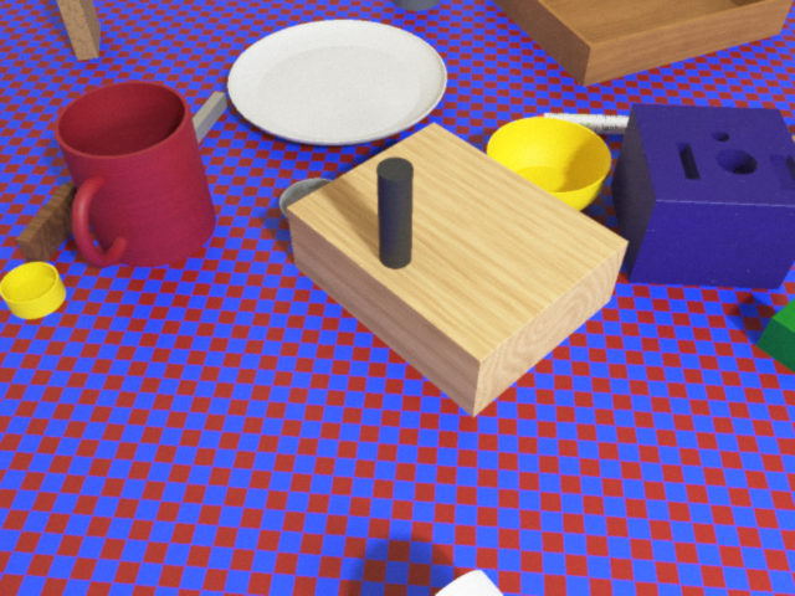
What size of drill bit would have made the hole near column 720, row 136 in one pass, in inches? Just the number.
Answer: 0.5
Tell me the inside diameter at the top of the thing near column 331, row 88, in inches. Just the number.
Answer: 7.4
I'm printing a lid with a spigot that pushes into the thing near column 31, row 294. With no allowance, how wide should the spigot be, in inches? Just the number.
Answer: 1.4
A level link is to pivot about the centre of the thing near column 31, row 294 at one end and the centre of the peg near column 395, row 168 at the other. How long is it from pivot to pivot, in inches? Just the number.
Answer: 9.6
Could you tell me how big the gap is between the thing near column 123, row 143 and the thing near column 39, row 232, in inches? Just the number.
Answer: 0.6
